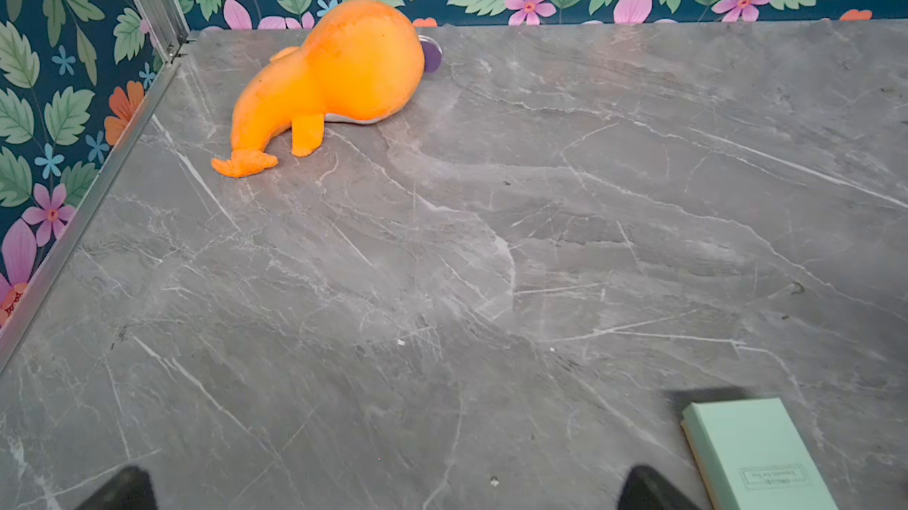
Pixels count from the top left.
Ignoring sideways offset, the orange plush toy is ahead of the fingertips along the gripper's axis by 0.383m.
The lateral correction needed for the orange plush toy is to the left.
